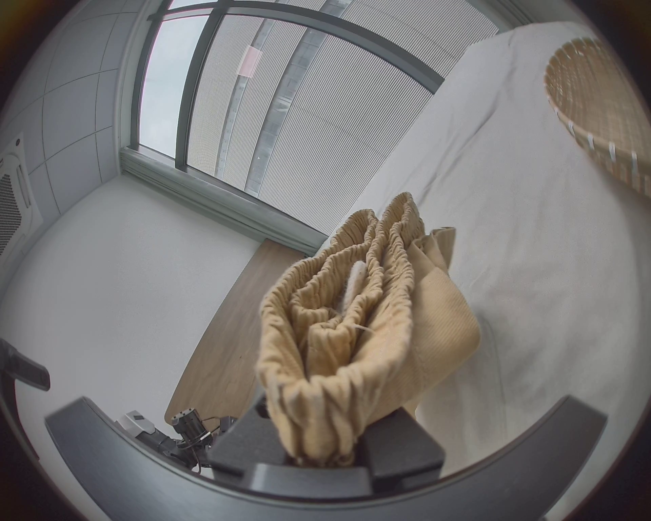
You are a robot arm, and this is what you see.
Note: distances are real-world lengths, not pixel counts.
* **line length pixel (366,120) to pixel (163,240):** 1.73m
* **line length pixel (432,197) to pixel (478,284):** 0.26m
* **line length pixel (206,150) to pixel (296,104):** 0.86m
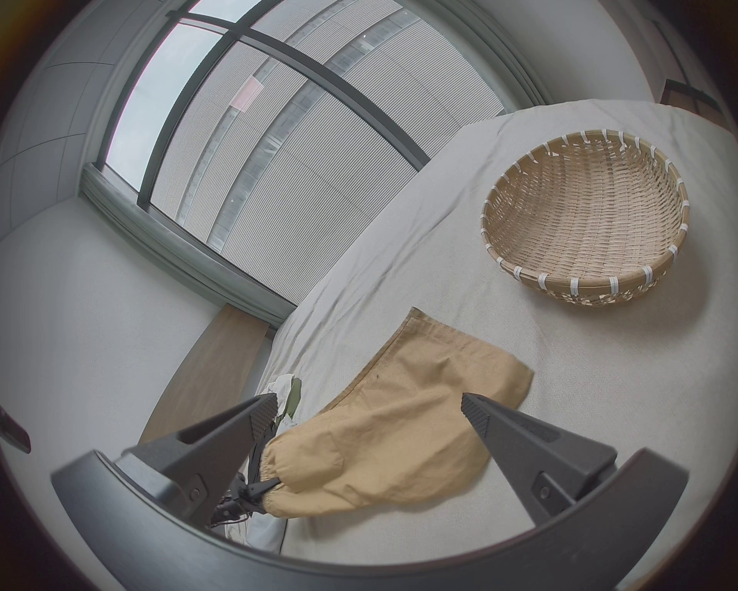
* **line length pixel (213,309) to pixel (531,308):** 1.78m
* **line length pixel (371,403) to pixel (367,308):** 0.28m
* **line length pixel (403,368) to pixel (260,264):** 1.40m
